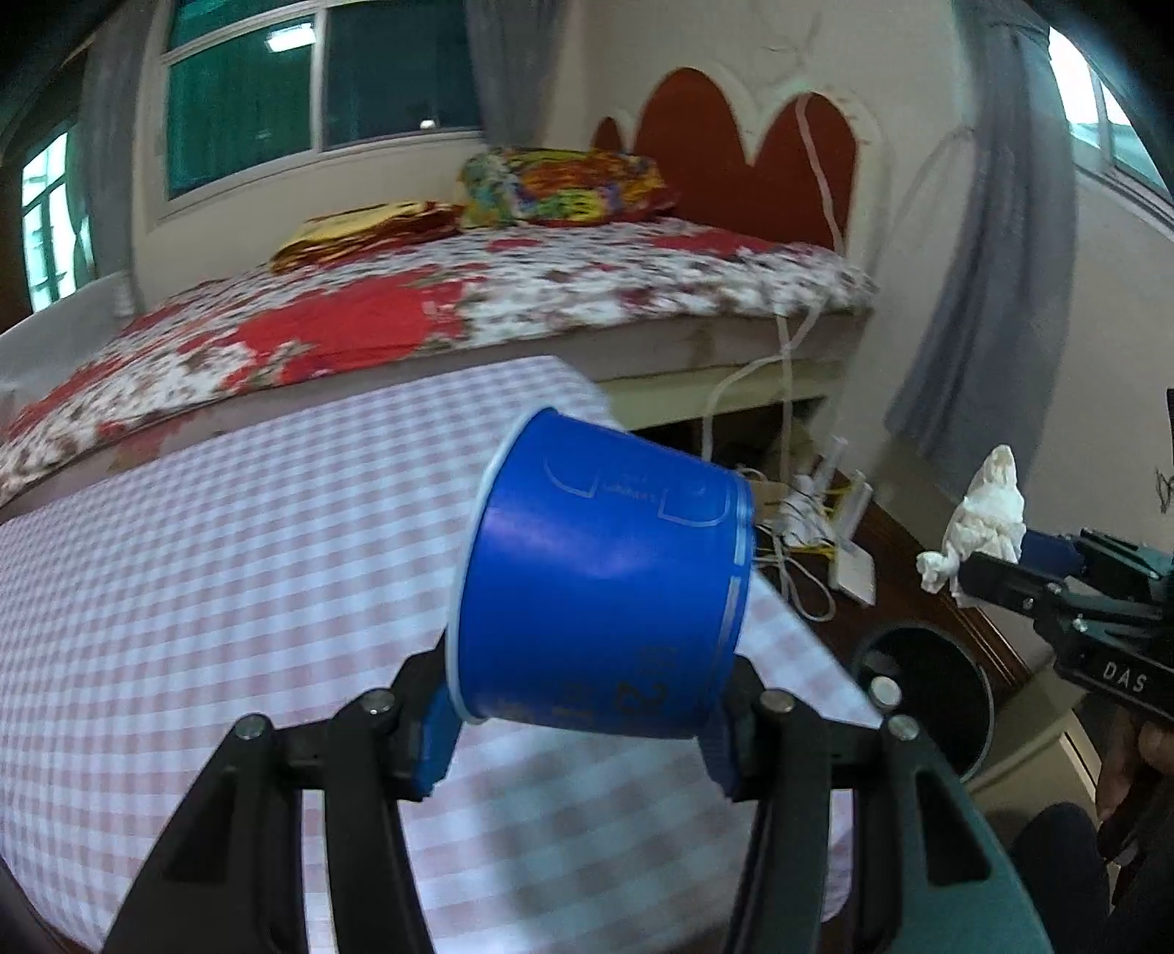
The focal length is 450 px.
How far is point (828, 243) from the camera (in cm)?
73.8
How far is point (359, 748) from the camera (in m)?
0.064
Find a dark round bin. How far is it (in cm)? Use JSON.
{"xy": [929, 698], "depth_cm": 44.7}
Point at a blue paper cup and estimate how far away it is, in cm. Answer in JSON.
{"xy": [602, 588], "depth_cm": 8.0}
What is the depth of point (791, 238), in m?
0.828
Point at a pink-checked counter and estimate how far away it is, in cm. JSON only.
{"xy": [221, 551], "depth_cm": 27.4}
